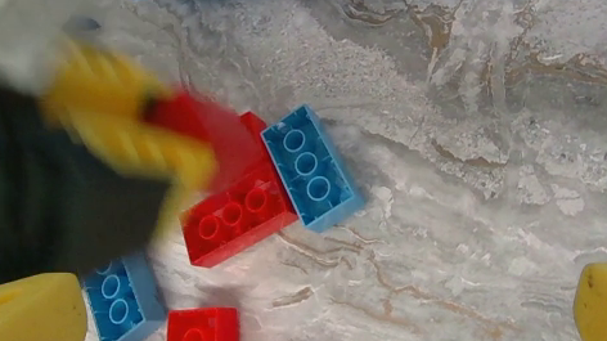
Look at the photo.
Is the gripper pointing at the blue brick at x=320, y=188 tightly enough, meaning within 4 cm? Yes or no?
No.

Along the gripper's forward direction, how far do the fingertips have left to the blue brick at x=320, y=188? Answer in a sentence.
Counting only the direction the gripper points, the blue brick at x=320, y=188 is ahead of the jaw tips by 15.5 cm.

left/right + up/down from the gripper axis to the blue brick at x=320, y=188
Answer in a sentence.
To line the gripper up with the blue brick at x=320, y=188 in its own frame, it should move 0.2 cm left and 8.5 cm down.

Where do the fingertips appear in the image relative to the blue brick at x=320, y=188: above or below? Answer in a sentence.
The fingertips appear below the blue brick at x=320, y=188 in the image.

